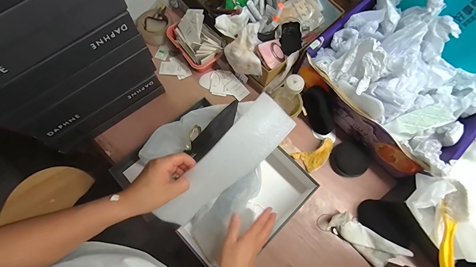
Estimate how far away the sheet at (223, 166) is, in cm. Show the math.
Opposite edges: (279, 106), (170, 222)
Actual size ≈ 28.9 cm
Apparent size = sqrt((279 - 170)^2 + (222 - 106)^2) = 159 px
Focal length ≈ 240 px
Distance = focal length * actual size / apparent size = 240 * 28.9 / 159 = 43.6 cm
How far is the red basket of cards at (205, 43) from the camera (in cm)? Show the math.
Opposite edges: (181, 18), (215, 61)
Actual size ≈ 15.4 cm
Apparent size = sqrt((215 - 181)^2 + (61 - 18)^2) = 55 px
Distance = focal length * actual size / apparent size = 240 * 15.4 / 55 = 67.2 cm
